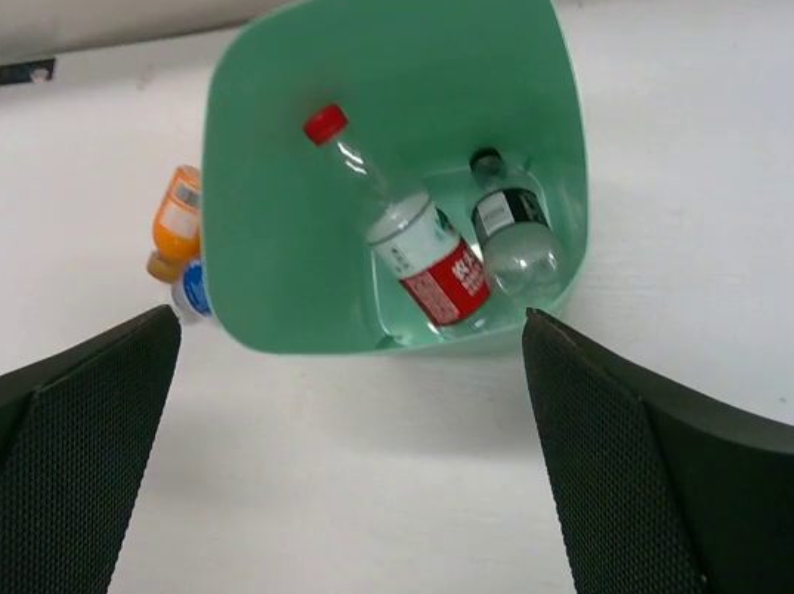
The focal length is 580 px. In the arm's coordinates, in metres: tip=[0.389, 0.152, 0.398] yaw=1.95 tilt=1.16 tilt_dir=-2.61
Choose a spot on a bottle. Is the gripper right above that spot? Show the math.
Bottle: pixel (525, 259)
Going straight down, the gripper lands at: (510, 380)
Error right in the image: about 0.026 m
Error up in the image: about 0.081 m
Image right, in the arm's axes = (cos(yaw), sin(yaw)) = (cos(1.95), sin(1.95)) = (-0.370, 0.929)
Image up, in the arm's axes = (-sin(yaw), cos(yaw)) = (-0.929, -0.370)
Move = error right * image right + error up * image up = 0.026 * (-0.370, 0.929) + 0.081 * (-0.929, -0.370) = (-0.085, -0.006) m
Target = tip + move = (0.389, 0.152) + (-0.085, -0.006) = (0.304, 0.146) m
Distance to move = sqrt((-0.085)^2 + (-0.006)^2) = 0.085 m
Lined up (within 0.02 m)? 0.085 >= 0.02, so no
